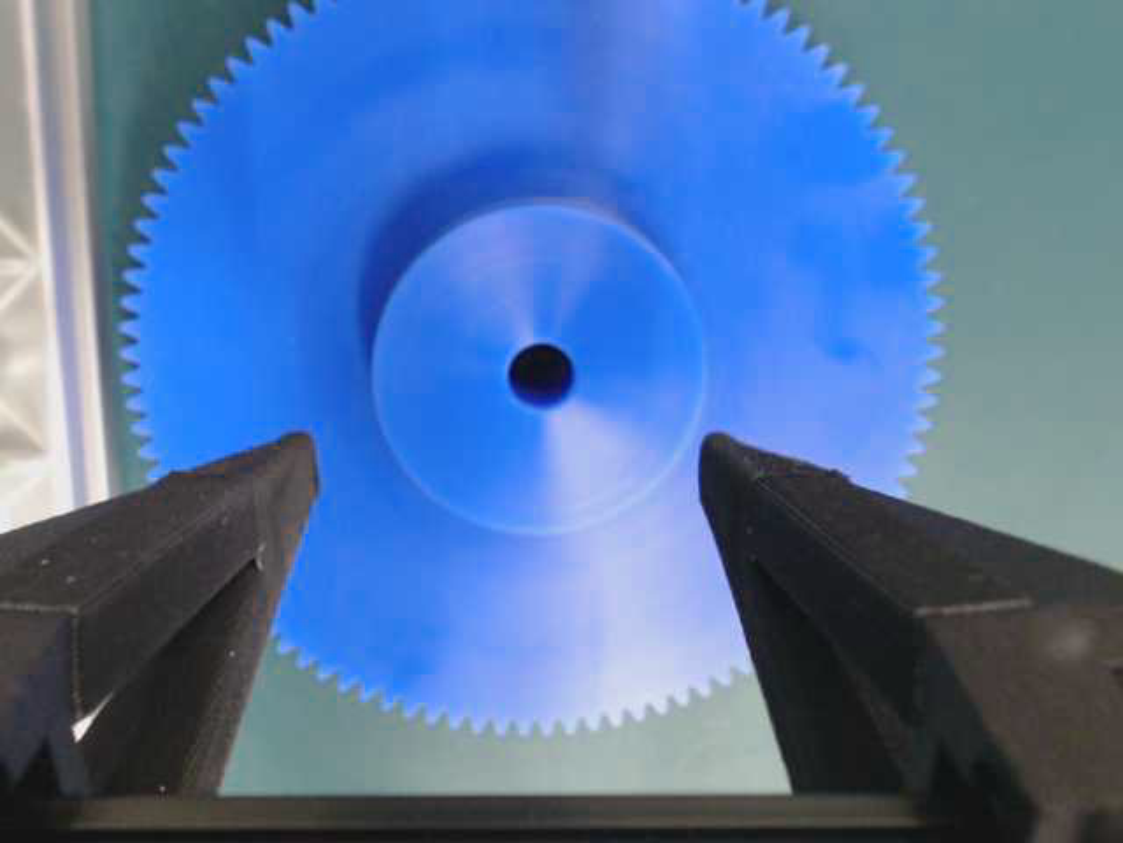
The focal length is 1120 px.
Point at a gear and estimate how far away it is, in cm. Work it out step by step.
Position in the image: (529, 369)
Endpoints: (137, 364), (927, 364)
Apparent span = 927 - 137 = 790 px
Actual span ~ 14.9 cm
Depth = focal length * actual span / apparent span = 1120 * 14.9 / 790 = 21.1 cm
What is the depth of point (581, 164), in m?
0.202
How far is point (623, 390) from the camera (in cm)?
20.2
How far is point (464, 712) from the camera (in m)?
0.227
